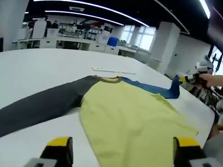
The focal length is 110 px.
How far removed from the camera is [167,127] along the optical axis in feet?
0.87

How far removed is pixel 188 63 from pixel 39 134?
5.60 meters

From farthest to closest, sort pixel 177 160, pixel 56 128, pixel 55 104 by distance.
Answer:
pixel 55 104 > pixel 56 128 > pixel 177 160

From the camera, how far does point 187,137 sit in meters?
0.23

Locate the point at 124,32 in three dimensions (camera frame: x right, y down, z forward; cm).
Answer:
(85.1, -361.5, 667.4)

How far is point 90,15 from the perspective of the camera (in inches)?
218.69

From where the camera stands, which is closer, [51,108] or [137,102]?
[51,108]

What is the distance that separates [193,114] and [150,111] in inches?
11.21

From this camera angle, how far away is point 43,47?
182.7cm

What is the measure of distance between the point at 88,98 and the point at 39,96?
6.09 inches

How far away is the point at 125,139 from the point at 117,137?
20 millimetres

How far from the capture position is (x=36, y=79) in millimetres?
341

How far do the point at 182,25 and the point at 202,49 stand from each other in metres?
1.53

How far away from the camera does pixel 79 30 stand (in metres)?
5.58

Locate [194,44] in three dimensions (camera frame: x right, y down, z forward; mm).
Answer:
(4011, -2133, 3732)

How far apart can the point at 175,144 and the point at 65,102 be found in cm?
26.8

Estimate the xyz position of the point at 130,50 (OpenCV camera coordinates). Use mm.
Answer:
(588, -1077, 3239)

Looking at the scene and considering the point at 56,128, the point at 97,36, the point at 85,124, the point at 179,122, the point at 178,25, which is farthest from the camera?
the point at 178,25

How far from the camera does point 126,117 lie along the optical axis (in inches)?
10.77

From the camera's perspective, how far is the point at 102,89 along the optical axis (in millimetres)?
388

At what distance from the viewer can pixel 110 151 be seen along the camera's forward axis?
0.556 ft

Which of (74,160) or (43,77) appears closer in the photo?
(74,160)

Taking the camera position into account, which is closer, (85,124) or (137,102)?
(85,124)
